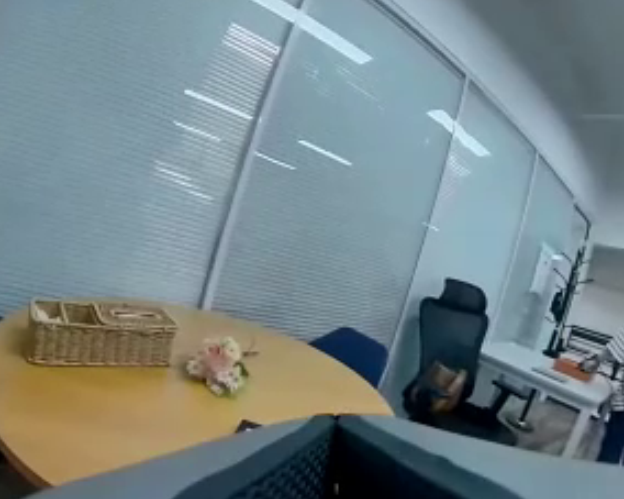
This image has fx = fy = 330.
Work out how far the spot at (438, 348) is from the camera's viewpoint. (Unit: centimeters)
Close to 171.0 cm.

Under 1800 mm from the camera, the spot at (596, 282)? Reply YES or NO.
NO.

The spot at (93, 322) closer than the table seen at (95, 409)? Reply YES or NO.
NO.

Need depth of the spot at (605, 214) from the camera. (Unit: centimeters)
326.6 cm, roughly.

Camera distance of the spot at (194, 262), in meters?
That's 1.201 m.

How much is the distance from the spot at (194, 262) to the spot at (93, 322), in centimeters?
Approximately 58.7 cm.

